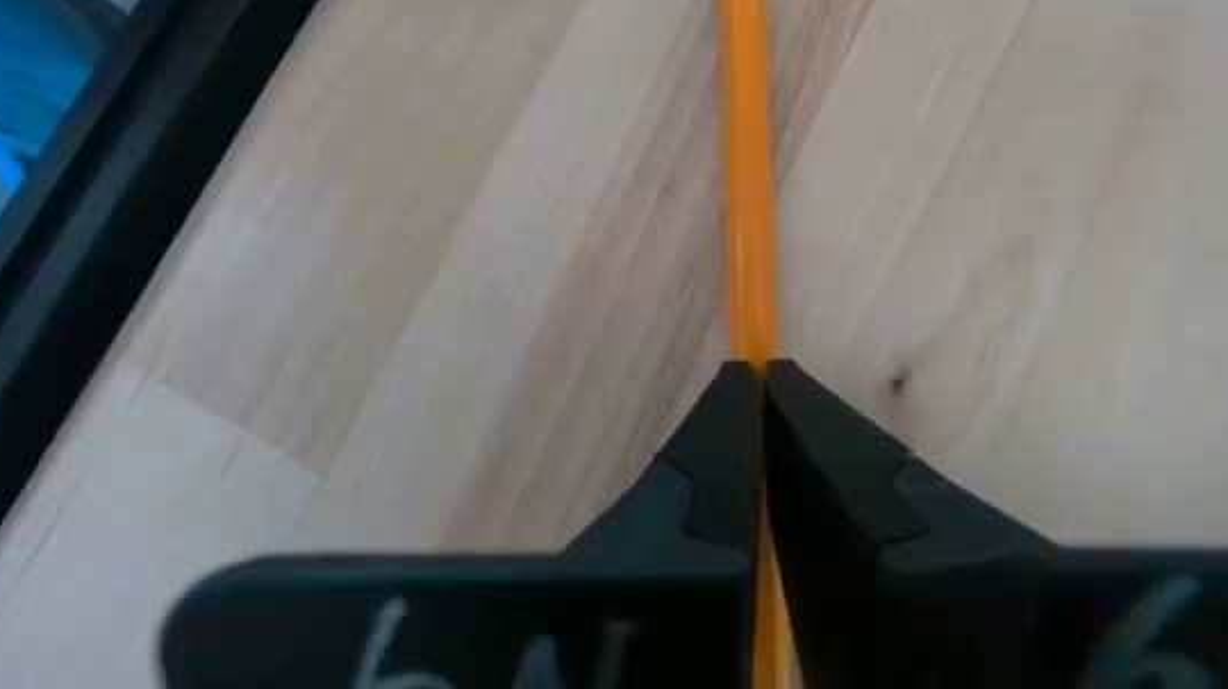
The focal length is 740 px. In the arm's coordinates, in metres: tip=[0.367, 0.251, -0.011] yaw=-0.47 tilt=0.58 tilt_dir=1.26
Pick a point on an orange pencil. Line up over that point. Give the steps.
Orange pencil: at (742, 314)
Where the gripper would land: (761, 408)
Offset right in the picture ≈ -0.002 m
Offset up in the picture ≈ 0.013 m
Picture right, in the arm's axes = (cos(yaw), sin(yaw)) = (cos(-0.47), sin(-0.47)) = (0.892, -0.453)
Picture up, in the arm's axes = (-sin(yaw), cos(yaw)) = (0.453, 0.892)
Move = offset right * picture right + offset up * picture up = -0.002 * (0.892, -0.453) + 0.013 * (0.453, 0.892) = (0.004, 0.013) m
New position = tip + move = (0.367, 0.251) + (0.004, 0.013) = (0.371, 0.264) m
Distance to move = sqrt(0.004^2 + 0.013^2) = 0.014 m
Lined up already (within 0.02 m)? 0.014 < 0.02, so yes
